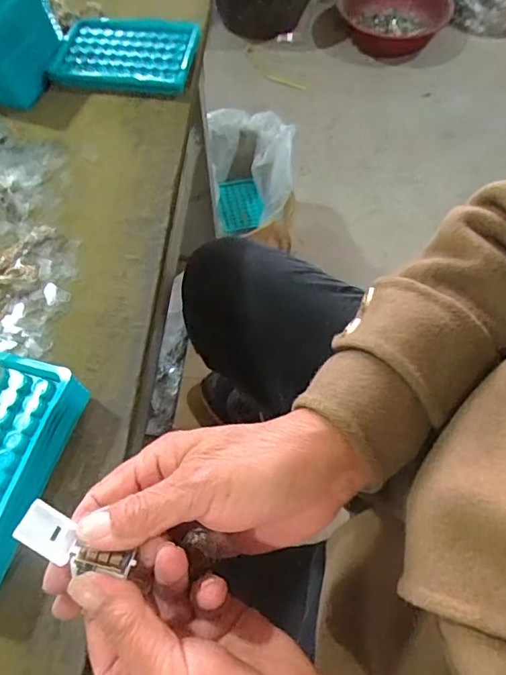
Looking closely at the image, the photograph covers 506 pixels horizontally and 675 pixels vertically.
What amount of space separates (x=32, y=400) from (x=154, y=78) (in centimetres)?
32.8

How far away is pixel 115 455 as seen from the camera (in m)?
0.316

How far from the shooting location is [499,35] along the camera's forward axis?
1642 mm

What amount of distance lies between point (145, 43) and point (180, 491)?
45.0 cm

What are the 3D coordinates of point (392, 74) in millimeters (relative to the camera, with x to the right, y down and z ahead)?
(442, -833, 1600)

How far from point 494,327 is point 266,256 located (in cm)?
26.4

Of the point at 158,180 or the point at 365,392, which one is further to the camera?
the point at 158,180

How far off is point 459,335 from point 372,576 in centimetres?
17.0

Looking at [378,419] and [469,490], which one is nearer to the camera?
[469,490]

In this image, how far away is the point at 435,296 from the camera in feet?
0.892

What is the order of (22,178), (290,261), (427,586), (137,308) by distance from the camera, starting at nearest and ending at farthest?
(427,586), (137,308), (22,178), (290,261)

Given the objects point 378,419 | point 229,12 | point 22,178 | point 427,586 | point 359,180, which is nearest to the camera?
point 427,586

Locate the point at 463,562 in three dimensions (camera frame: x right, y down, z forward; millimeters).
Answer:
(86, 92, 207)

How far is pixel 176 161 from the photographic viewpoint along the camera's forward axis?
0.443m

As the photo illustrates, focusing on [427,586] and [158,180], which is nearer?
[427,586]

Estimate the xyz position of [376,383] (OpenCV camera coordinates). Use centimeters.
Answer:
(6.1, 2.3, 25.1)

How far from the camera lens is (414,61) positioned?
1.616 m

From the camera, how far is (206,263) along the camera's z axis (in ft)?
1.611

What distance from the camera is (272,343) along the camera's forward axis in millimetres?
475

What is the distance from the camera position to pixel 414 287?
28.1cm

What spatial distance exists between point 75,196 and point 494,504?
0.373 m

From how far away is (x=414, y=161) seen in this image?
141.1 cm

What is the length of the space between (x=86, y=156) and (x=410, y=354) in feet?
1.109
